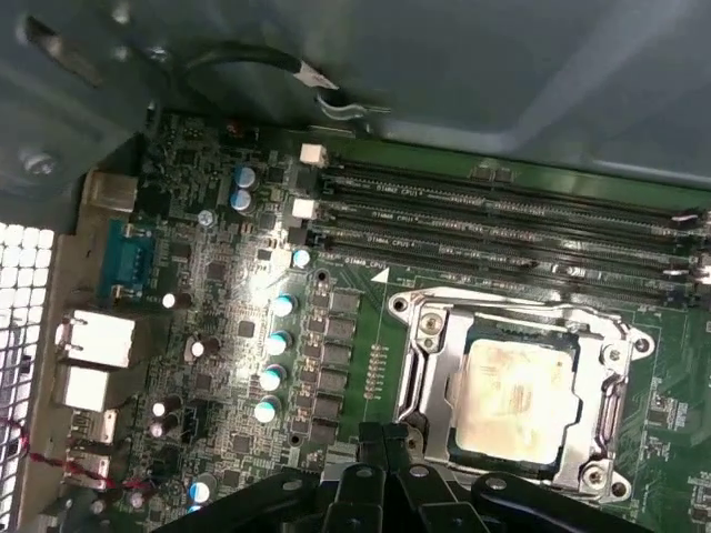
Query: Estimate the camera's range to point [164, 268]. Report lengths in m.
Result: The camera is 0.178 m from point [164, 268].
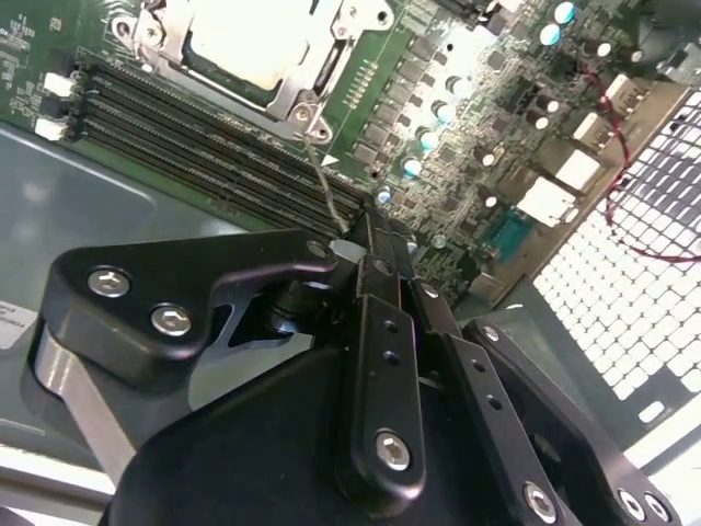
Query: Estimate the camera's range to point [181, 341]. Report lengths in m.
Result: The camera is 0.067 m from point [181, 341].
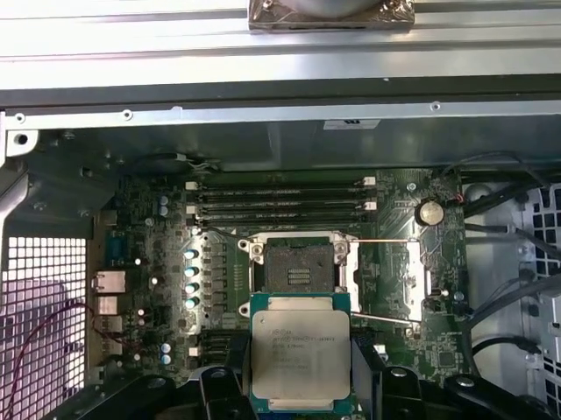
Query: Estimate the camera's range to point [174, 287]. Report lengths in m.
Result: The camera is 0.297 m from point [174, 287].
